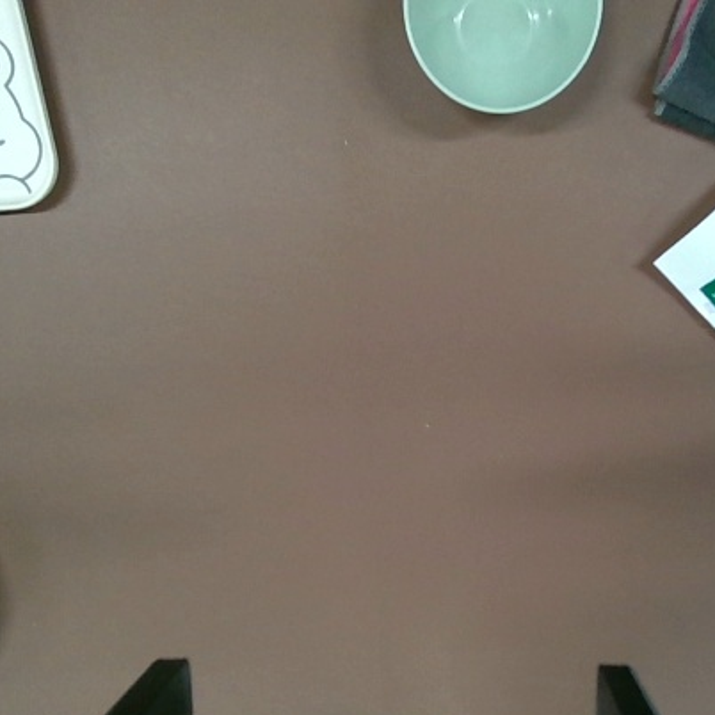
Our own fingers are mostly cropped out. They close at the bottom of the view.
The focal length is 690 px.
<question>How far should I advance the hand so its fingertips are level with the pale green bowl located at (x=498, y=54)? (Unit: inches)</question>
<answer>12.9 inches.</answer>
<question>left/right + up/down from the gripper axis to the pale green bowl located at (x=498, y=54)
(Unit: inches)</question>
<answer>1.9 inches right and 10.8 inches up.</answer>
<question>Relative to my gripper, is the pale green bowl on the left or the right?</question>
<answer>Right.</answer>
